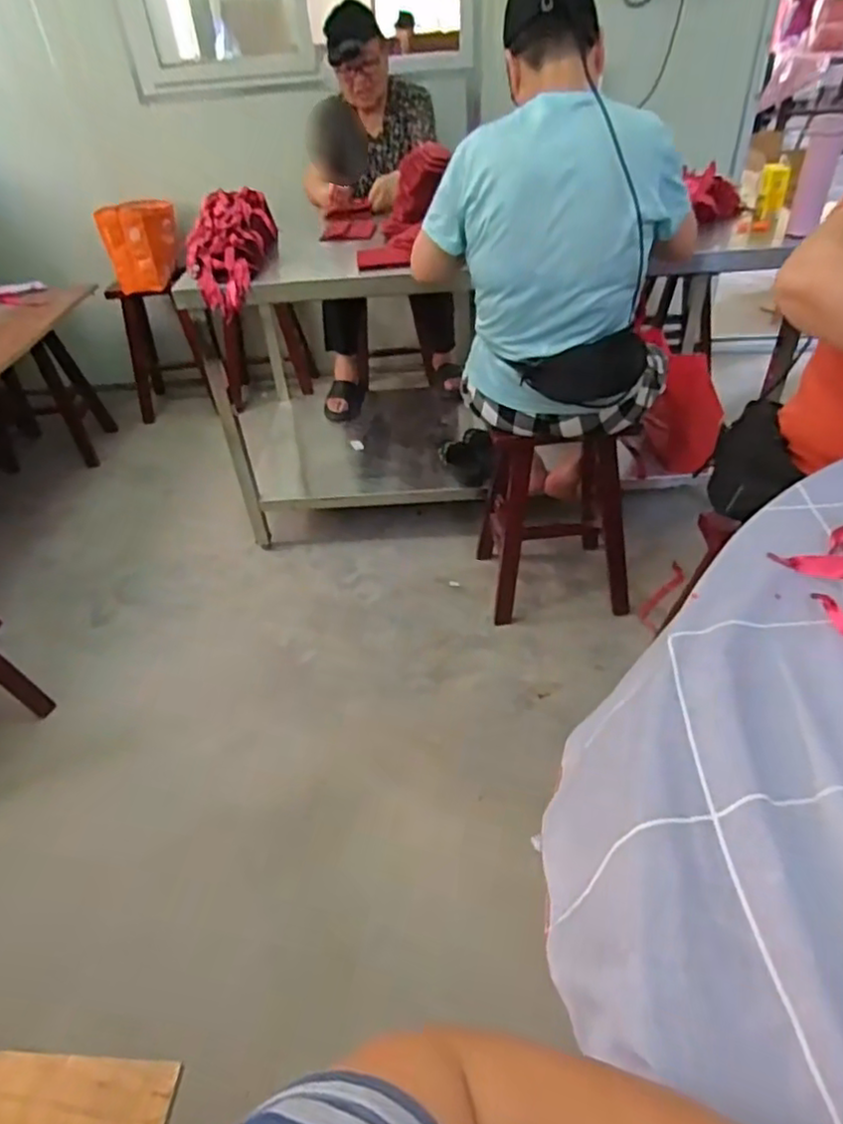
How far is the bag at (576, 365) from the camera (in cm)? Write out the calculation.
Edge pixels: (521, 381), (645, 347)
Physical size: about 26.3 cm
Size in pixels = sqrt((645 - 521)^2 + (381 - 347)^2) = 129 px
Focal length: about 650 px
Distance from the camera = focal length * physical size / size in pixels = 650 * 26.3 / 129 = 132.5 cm
